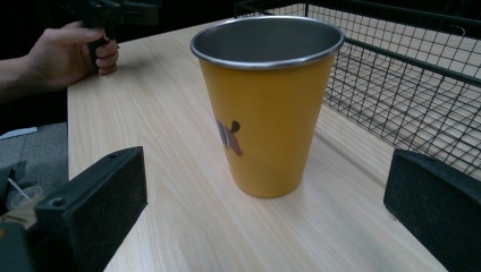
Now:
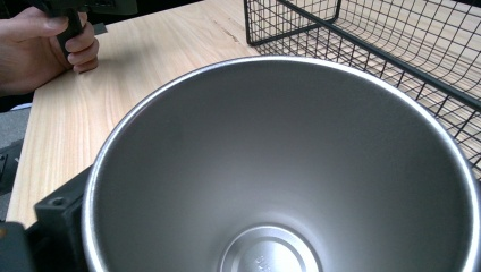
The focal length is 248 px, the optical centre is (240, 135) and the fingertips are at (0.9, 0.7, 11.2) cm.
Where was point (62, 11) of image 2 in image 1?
[106, 21]
